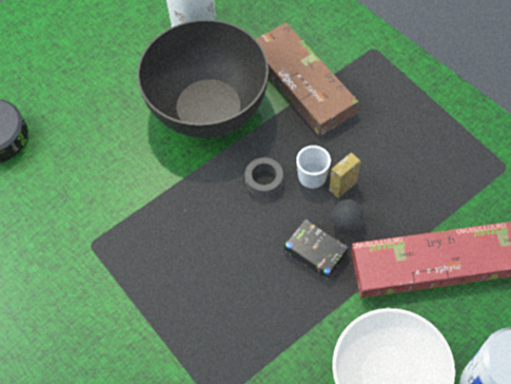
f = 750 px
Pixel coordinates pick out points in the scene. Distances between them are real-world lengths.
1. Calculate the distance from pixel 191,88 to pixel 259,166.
0.164 meters
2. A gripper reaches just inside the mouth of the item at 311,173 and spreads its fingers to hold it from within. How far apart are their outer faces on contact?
0.039 meters
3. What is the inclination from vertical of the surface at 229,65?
40°
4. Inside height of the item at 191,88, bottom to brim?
0.078 meters
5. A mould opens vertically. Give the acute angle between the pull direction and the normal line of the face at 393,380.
0°
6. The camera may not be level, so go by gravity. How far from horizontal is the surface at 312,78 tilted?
0°
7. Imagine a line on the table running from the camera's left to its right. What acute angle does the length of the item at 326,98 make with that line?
56°
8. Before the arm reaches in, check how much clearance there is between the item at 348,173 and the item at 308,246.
0.057 meters
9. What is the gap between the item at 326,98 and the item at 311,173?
0.041 meters
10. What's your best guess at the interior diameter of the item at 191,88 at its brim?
0.162 meters
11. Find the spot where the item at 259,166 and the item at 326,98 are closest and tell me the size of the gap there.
0.076 meters
